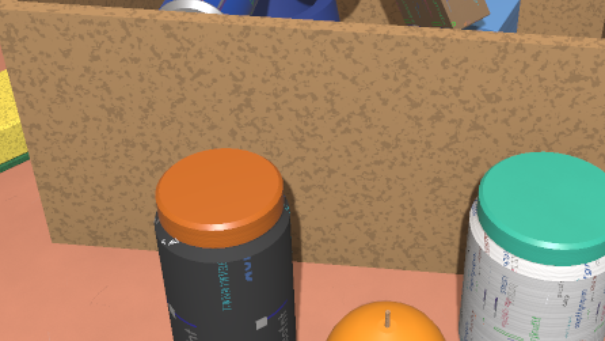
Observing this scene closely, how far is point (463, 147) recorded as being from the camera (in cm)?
50.8

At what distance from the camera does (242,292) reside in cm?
45.1

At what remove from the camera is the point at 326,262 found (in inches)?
22.90

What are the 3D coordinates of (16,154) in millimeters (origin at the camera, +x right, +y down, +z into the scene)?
(-199, -12, 666)

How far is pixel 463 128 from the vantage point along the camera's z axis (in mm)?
500

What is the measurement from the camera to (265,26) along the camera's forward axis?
480 millimetres

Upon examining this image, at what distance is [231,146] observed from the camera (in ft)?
1.752

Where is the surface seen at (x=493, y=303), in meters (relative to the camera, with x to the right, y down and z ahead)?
(0.098, 0.069, 0.468)

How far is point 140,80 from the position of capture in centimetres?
51.5

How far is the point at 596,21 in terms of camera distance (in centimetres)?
71.7

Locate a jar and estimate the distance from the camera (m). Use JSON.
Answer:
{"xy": [541, 269], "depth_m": 0.440}
